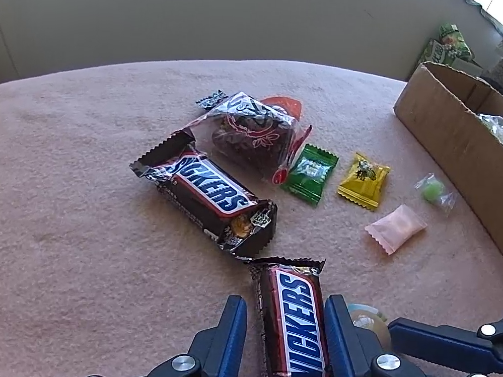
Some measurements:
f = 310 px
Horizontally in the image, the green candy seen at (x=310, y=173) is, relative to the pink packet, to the left.
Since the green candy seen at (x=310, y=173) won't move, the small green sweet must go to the left in the image to meet it.
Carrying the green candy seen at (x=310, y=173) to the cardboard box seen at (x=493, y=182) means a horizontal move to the right in the frame.
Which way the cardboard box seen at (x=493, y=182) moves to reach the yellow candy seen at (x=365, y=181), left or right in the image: left.
